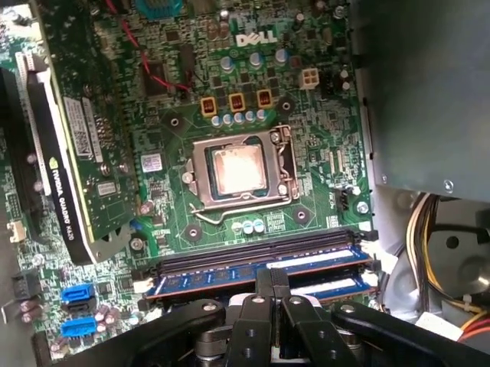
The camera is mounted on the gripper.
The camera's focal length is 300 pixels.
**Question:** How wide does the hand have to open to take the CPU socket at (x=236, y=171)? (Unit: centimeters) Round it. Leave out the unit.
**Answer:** 5

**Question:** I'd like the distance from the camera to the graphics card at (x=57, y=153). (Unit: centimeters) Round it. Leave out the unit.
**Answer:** 13

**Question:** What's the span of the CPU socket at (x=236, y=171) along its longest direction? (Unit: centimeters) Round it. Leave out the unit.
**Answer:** 7

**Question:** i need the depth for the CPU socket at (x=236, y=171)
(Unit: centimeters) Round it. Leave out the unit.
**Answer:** 20

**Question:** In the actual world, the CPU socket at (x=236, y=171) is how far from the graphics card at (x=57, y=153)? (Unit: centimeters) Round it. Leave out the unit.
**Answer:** 10

